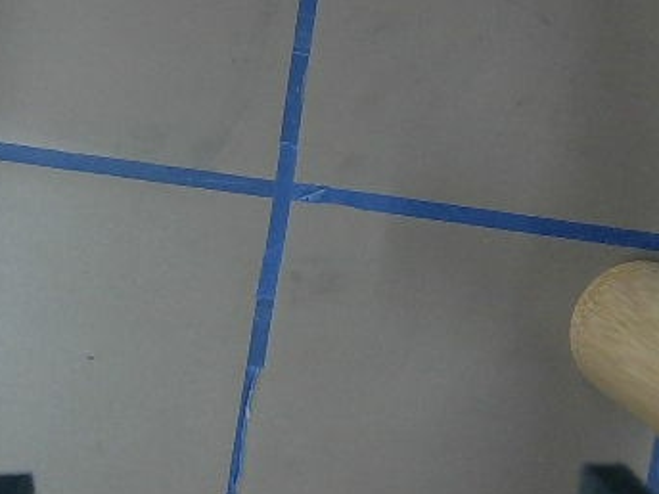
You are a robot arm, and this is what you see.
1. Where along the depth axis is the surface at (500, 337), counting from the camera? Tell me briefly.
524 mm or so.
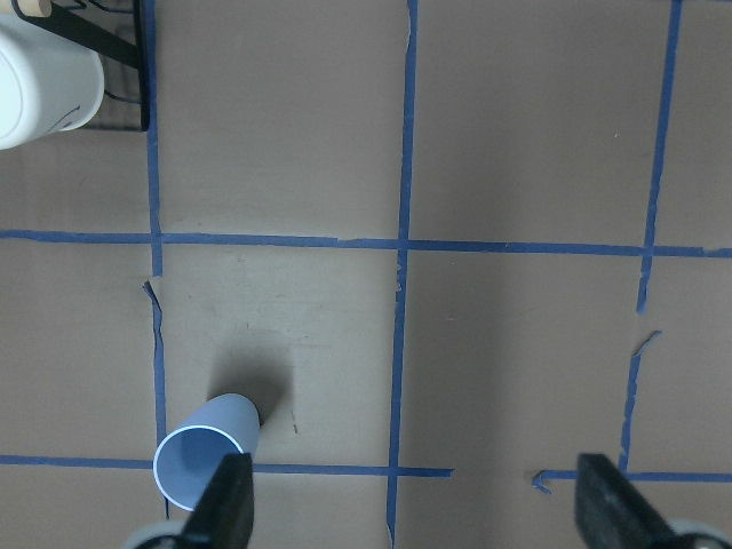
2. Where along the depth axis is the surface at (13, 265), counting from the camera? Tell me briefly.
523 mm or so.
